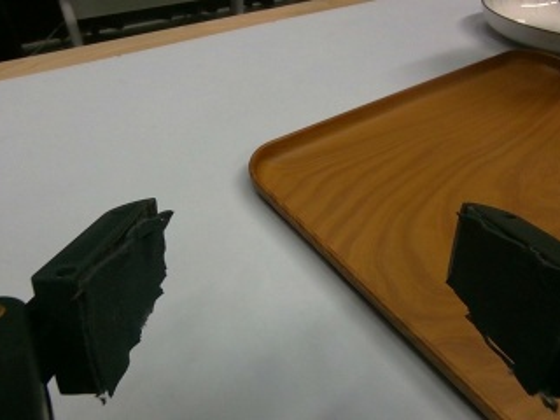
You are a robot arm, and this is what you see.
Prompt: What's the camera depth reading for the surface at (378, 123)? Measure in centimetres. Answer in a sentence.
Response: I'd estimate 31.4 cm.

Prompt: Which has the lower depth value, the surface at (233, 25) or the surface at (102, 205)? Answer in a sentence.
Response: It's the surface at (102, 205).

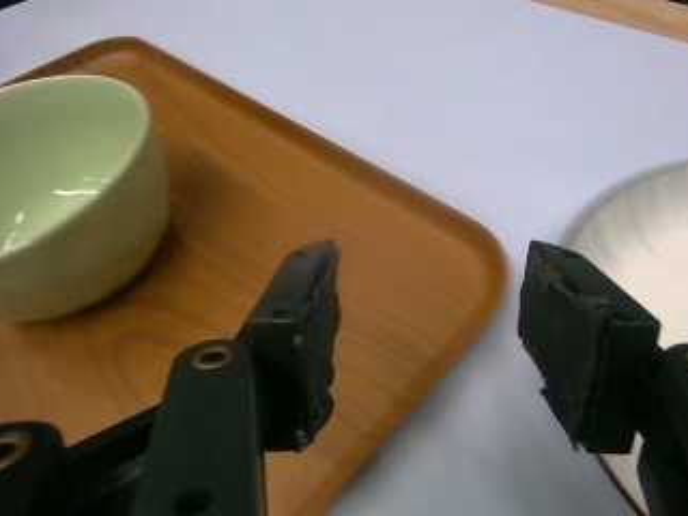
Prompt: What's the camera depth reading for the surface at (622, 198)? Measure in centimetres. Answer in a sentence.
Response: I'd estimate 18.6 cm.

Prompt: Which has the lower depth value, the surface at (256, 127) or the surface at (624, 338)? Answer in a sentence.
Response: It's the surface at (624, 338).

